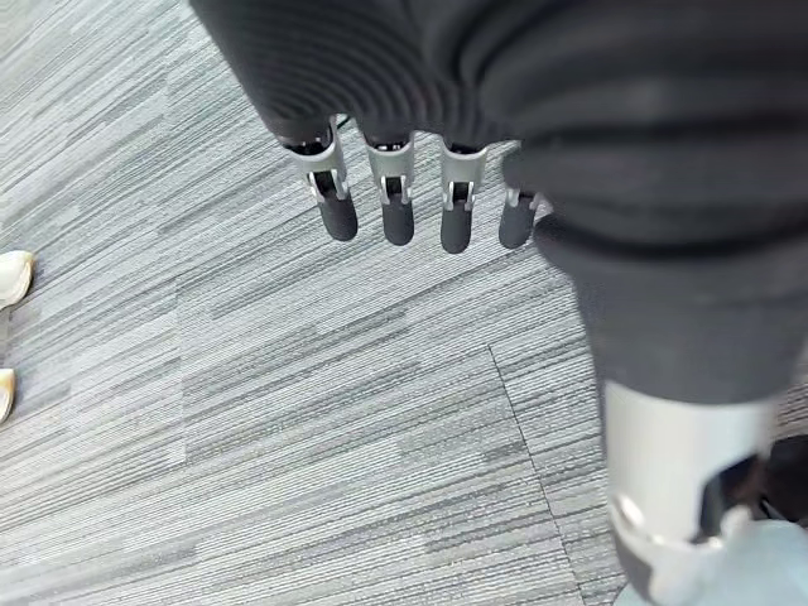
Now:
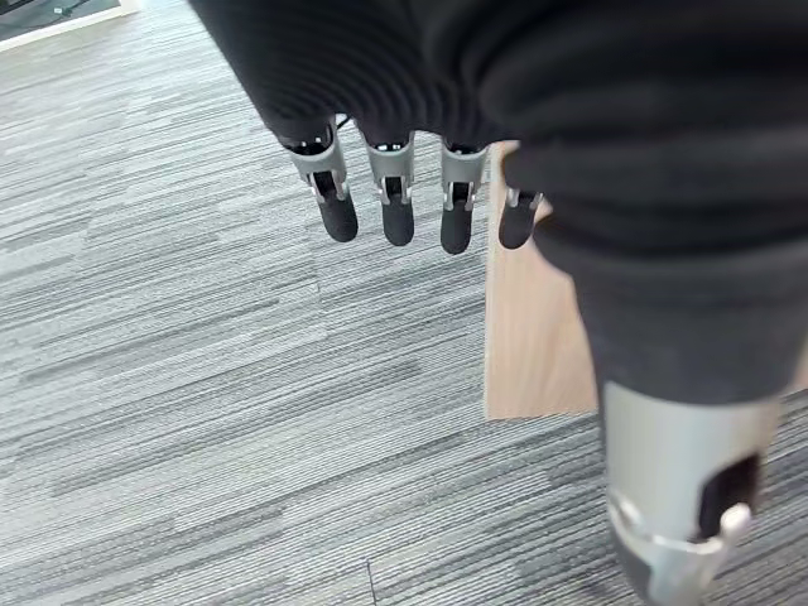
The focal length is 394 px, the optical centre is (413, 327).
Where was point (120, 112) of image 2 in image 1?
out of view
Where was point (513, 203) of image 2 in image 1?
on the gripper
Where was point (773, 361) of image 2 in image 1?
on the gripper
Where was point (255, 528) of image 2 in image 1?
[383, 328]
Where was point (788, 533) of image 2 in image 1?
out of view
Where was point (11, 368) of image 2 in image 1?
[148, 224]
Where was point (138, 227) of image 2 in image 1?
[211, 73]
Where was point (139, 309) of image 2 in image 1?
[235, 154]
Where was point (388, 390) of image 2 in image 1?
[492, 193]
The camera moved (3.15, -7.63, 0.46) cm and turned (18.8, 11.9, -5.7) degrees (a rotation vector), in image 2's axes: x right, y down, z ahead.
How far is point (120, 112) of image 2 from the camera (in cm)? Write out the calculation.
Match in image 1: out of view, so can't triangulate
Estimated depth ~ 103.6 cm
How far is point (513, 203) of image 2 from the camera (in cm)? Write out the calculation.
Match in image 1: it moves with the camera, so can't triangulate
Estimated depth ~ 14.9 cm
